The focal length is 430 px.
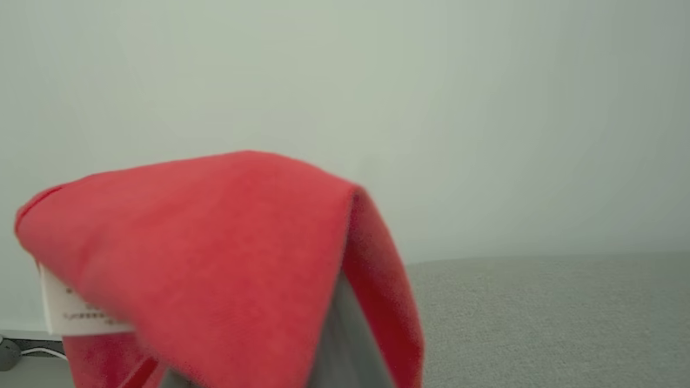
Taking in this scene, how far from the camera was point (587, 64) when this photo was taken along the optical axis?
60.3cm

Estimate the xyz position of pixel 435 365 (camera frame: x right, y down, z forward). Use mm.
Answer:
(72, 140, 388)

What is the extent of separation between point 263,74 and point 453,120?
10.71 inches

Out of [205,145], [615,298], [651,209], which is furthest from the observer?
[651,209]

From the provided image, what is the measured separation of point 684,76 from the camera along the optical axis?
61.8 cm

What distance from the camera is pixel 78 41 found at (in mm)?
538

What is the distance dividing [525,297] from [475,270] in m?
0.064

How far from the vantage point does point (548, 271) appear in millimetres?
499

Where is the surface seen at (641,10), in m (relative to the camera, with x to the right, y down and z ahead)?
(0.363, -0.228, 0.576)

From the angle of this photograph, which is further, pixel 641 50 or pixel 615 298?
pixel 641 50

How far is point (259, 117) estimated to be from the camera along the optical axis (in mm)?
607

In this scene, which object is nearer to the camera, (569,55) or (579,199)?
(569,55)

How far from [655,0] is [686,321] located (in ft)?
1.275

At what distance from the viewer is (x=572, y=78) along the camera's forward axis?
61.2 cm

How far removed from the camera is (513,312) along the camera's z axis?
0.433 m

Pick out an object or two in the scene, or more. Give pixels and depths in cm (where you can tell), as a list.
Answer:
- seat (617, 347): 38.6 cm
- red garment (226, 251)

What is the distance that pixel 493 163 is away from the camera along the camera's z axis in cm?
66.0

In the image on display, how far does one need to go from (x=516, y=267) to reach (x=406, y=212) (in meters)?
0.198
